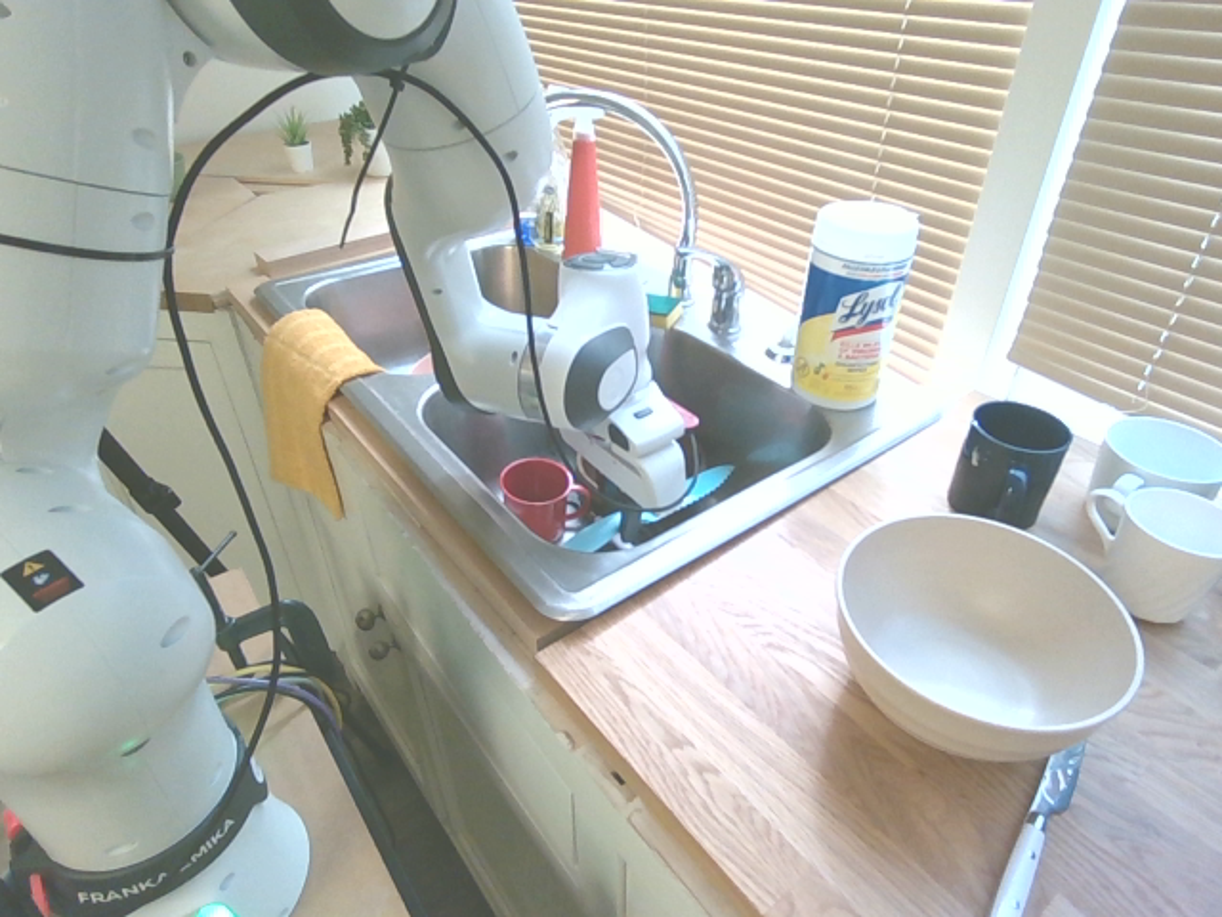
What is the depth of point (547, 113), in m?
0.477
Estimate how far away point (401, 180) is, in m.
0.498
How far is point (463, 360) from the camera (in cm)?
66.5
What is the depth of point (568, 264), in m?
0.682
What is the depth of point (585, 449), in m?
0.860
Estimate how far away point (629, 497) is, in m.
0.835
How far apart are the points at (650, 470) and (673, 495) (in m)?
0.043
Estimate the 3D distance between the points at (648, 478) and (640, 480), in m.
0.030
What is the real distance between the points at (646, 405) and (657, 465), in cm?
6.1
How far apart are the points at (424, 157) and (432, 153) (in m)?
0.007
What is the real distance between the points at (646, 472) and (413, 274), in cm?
28.6
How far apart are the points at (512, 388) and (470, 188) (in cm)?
21.1
